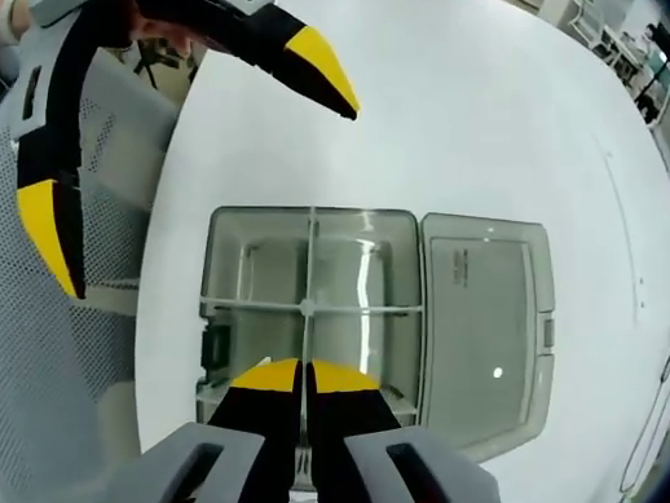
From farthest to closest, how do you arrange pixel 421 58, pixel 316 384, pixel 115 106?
pixel 421 58 → pixel 115 106 → pixel 316 384

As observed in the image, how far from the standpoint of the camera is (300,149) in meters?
0.210

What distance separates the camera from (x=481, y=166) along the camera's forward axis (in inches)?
8.45

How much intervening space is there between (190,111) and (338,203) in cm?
17.8

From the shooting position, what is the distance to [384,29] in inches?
10.45

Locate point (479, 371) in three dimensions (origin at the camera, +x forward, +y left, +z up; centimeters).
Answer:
(14.8, -9.5, -7.7)

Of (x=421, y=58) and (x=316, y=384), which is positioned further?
(x=421, y=58)

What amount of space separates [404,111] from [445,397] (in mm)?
232

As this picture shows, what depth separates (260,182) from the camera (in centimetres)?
20.1

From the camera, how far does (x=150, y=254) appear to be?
18.2 centimetres

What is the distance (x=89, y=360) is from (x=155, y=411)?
73mm

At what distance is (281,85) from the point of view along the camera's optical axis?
0.229 metres

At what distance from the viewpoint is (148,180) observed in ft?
0.675

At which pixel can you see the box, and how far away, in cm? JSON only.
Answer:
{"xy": [246, 264], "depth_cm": 18.4}

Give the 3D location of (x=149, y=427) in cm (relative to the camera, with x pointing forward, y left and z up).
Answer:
(14.6, 14.1, -14.3)

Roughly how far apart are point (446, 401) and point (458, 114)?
0.248 metres

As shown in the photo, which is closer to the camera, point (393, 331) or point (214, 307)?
point (214, 307)

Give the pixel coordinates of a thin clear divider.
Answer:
[307,261]

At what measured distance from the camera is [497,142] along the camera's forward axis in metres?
0.224
